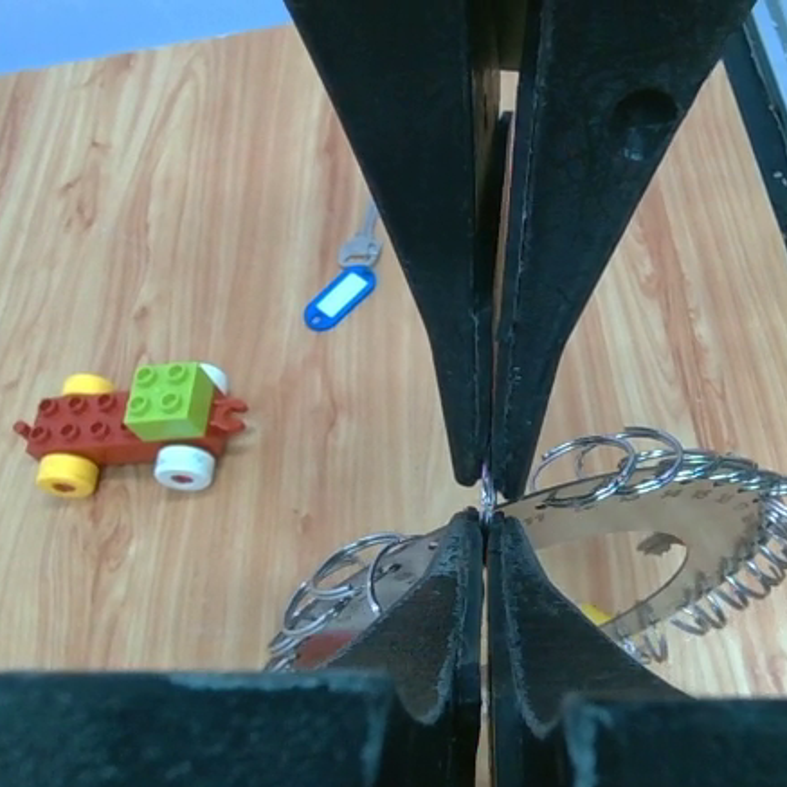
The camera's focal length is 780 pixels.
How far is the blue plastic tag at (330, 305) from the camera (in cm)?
45.5
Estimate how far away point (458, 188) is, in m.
0.100
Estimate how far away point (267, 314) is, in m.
0.445
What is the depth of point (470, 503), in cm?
37.2
